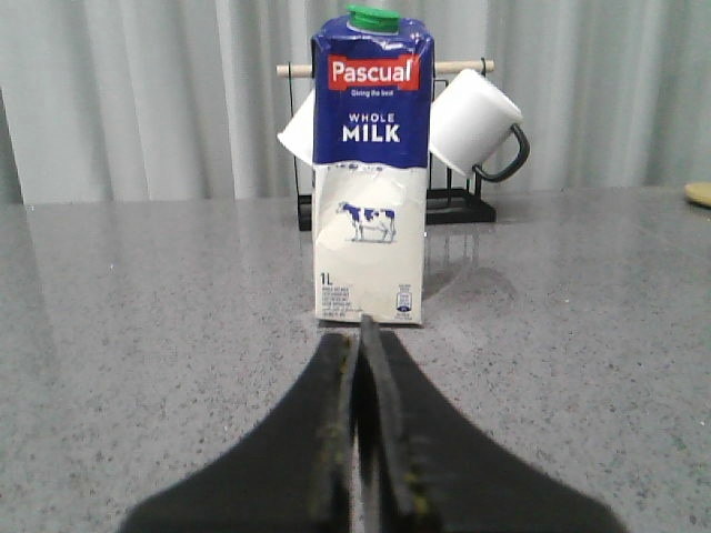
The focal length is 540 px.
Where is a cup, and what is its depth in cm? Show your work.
Position in the image: (474, 117)
Edges: (449, 166), (508, 98)
Span in pixels = √((508 - 449)² + (166 - 98)²) = 90 px
True span ≈ 8.9 cm
Depth = focal length × true span / span in pixels = 540 × 8.9 / 90 = 53.4 cm
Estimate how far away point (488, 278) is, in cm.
46.3
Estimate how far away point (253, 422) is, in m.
0.28
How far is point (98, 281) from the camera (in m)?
0.48
